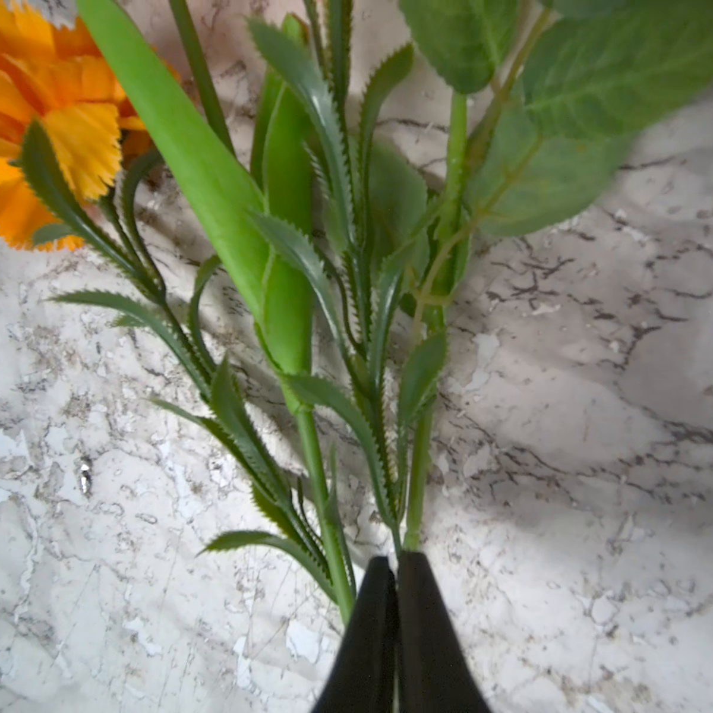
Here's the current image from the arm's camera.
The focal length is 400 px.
How far is the flower stem at (306, 422) from me, looking through this camera, in centimeters? Tell me briefly.
=> Roughly 12 centimetres from the viewpoint.
In image terms, is the flower stem at (306, 422) left of the end effector? Return a boolean.
=> true
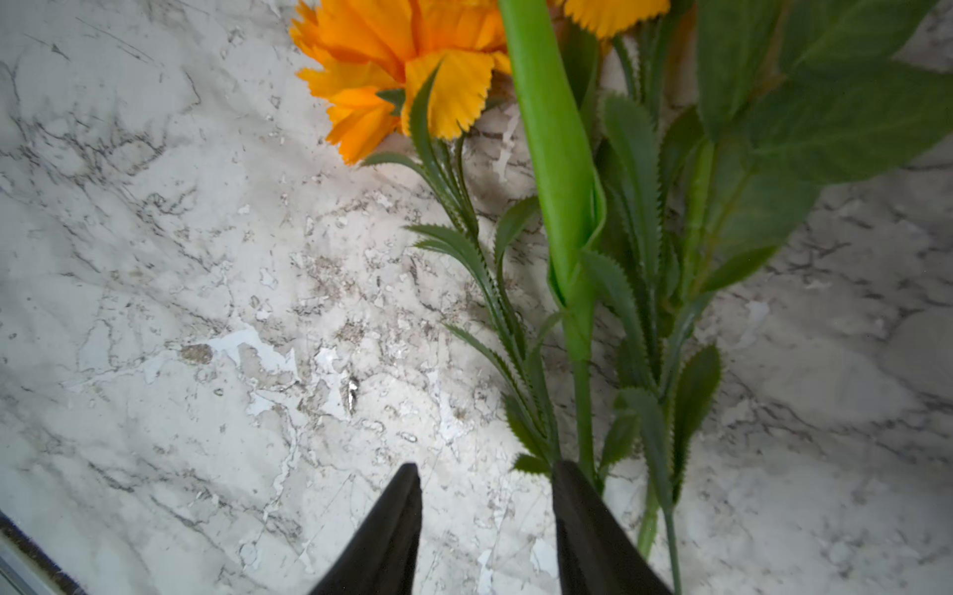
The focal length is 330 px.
How far is the marigold at (378, 44) from me, looking through this camera, in centimeters? Tell me briefly.
=> Roughly 9 centimetres from the viewpoint.
In image terms, is the marigold at (378, 44) left of the end effector? Return a boolean.
=> true
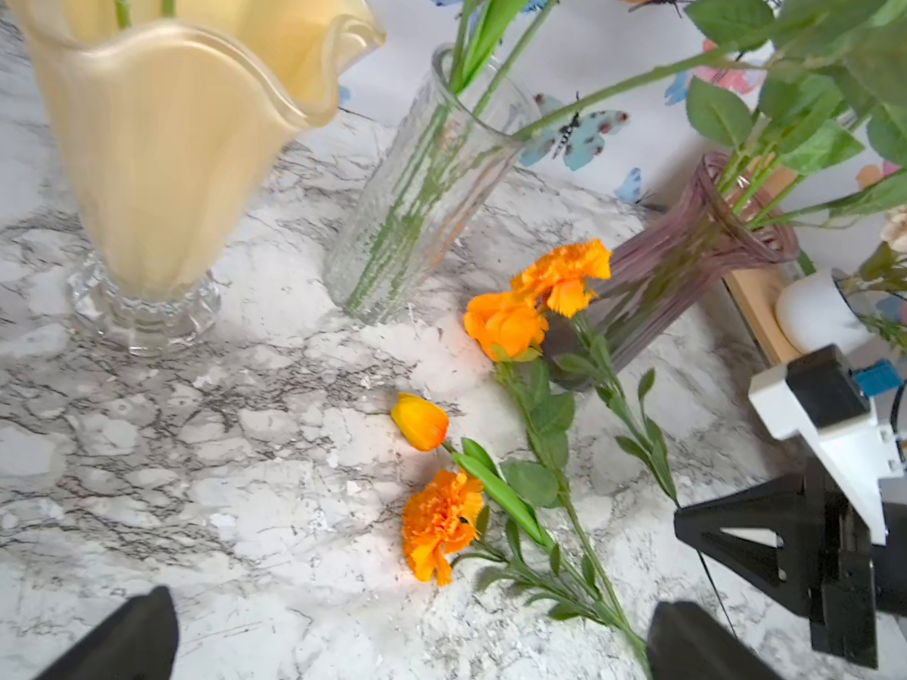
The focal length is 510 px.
How far is the yellow ruffled vase at (177, 99) from me, looking through this camera, in centimeters? Tell me briefly.
=> Roughly 17 centimetres from the viewpoint.
In image terms, is the yellow ruffled vase at (177, 99) left of the end effector? Return a boolean.
=> true
